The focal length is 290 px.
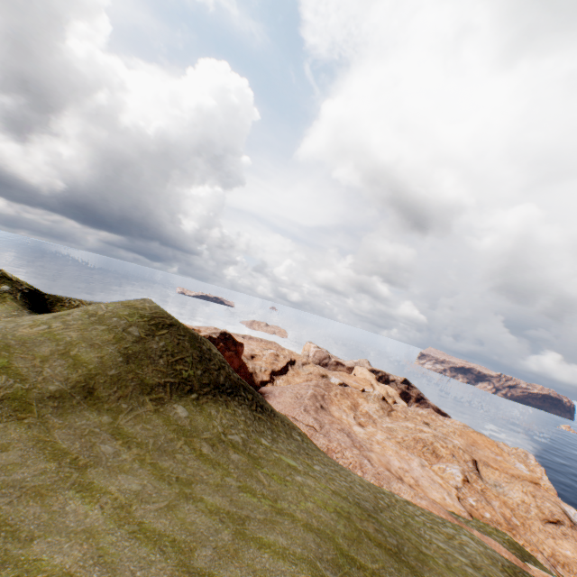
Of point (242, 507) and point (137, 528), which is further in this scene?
point (242, 507)

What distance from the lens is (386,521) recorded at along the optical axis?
17.6 metres

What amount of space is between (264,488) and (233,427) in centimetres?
620

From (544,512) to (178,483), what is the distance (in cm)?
4177

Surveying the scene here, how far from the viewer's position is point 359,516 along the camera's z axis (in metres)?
15.8

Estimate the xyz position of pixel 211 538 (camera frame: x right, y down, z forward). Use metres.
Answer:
(-2.61, 8.47, 9.77)

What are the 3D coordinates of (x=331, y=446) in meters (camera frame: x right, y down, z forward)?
(4.60, 17.00, 31.00)

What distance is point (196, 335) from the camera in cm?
2723

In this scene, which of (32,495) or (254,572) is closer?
(254,572)

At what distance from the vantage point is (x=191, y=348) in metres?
24.6

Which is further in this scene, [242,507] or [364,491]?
[364,491]

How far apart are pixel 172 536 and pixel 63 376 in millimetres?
11770

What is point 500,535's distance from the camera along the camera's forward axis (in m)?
26.5

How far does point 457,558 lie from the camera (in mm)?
16828

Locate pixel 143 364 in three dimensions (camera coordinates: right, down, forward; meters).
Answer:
(-10.04, 5.29, 20.02)

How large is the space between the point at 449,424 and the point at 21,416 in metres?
67.2

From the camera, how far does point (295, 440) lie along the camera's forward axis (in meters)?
27.6

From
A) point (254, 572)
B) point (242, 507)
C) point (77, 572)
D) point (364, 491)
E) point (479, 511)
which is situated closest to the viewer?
point (77, 572)

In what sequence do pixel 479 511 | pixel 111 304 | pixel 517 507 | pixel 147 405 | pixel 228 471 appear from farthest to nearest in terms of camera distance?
pixel 517 507 → pixel 479 511 → pixel 111 304 → pixel 147 405 → pixel 228 471

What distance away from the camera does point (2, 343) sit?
54.0 ft

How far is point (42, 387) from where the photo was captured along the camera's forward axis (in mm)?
15078

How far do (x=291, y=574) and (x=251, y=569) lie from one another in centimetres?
124

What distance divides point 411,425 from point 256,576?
48.8m
